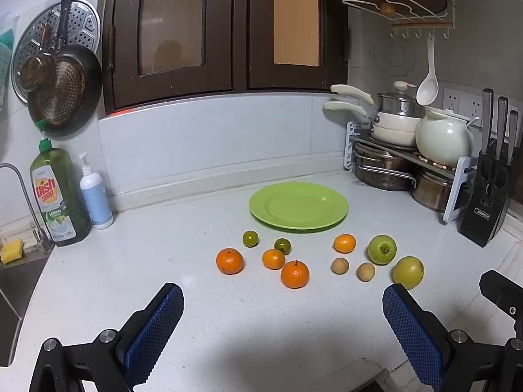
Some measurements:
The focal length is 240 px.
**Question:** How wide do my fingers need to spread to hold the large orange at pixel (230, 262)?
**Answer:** 4.1 cm

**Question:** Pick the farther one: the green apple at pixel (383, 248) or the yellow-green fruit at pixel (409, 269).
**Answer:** the green apple

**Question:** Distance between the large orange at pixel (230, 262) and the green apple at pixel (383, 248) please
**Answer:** 24.3 cm

